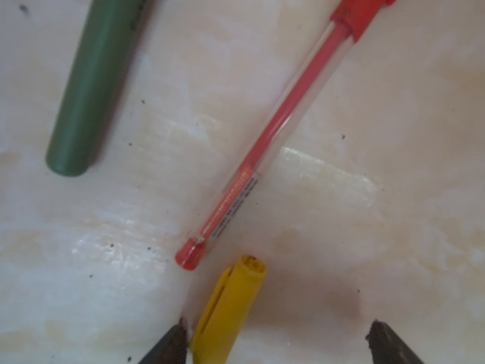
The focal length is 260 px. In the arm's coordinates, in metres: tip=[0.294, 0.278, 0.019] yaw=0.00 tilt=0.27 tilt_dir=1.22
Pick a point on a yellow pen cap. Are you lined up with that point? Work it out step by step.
Yellow pen cap: pixel (225, 317)
Where the gripper would land: (274, 324)
Gap right in the image ~ -0.017 m
Gap up in the image ~ 0.012 m
Image right, in the arm's axes = (cos(yaw), sin(yaw)) = (cos(0.00), sin(0.00)) = (1.000, 0.000)
Image up, in the arm's axes = (-sin(yaw), cos(yaw)) = (0.000, 1.000)
Move = gap right * image right + gap up * image up = -0.017 * (1.000, 0.000) + 0.012 * (0.000, 1.000) = (-0.017, 0.012) m
Target = tip + move = (0.294, 0.278) + (-0.017, 0.012) = (0.277, 0.290) m
Length of the move = sqrt((-0.017)**2 + 0.012**2) = 0.021 m
Lined up (within 0.02 m)? 0.021 >= 0.02, so no
